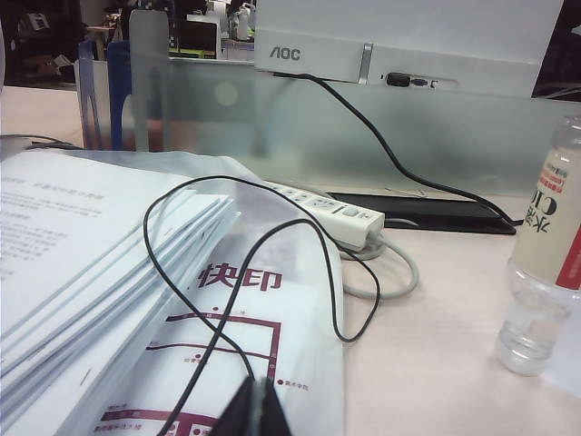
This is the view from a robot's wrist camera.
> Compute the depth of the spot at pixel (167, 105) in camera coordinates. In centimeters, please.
Approximately 59.0 cm
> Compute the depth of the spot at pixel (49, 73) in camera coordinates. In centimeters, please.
Approximately 389.5 cm
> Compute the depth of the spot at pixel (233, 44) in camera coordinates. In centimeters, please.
Approximately 349.4 cm
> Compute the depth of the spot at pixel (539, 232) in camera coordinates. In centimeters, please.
Approximately 28.6 cm
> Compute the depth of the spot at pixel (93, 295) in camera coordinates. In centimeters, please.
Approximately 25.8 cm
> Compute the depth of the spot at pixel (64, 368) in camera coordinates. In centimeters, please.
Approximately 22.4 cm
